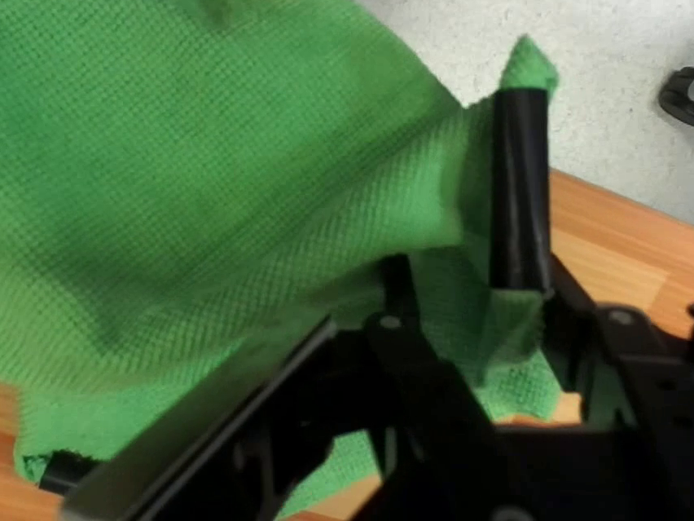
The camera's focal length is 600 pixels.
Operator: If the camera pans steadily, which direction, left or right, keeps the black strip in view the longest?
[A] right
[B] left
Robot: A
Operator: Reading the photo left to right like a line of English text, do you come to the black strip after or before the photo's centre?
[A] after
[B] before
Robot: A
